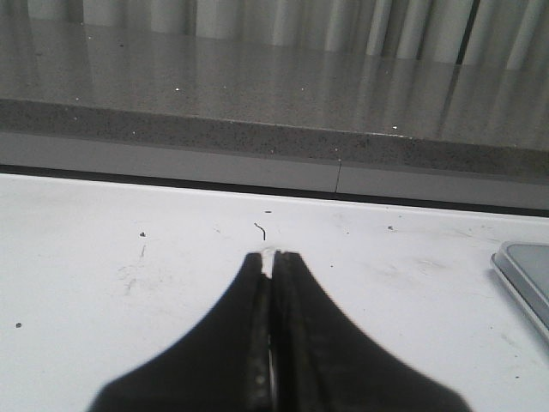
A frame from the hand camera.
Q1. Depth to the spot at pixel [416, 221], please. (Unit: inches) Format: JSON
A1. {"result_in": 20.6}

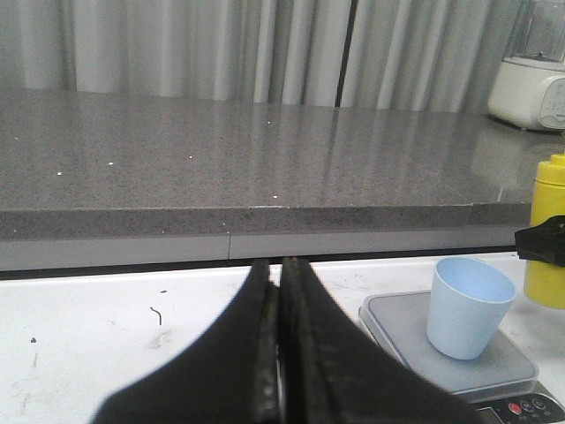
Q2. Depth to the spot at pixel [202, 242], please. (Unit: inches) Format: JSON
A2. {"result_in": 23.3}

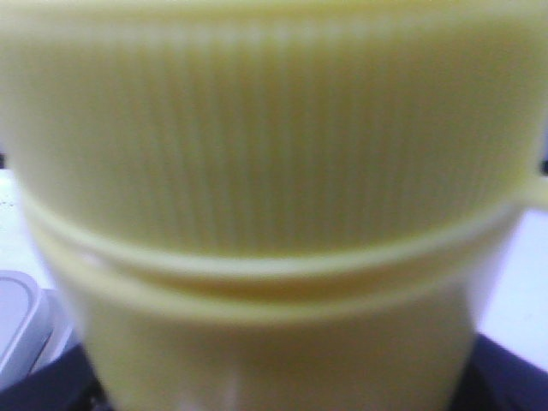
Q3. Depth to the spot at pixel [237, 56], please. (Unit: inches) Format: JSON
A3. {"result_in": 2.7}

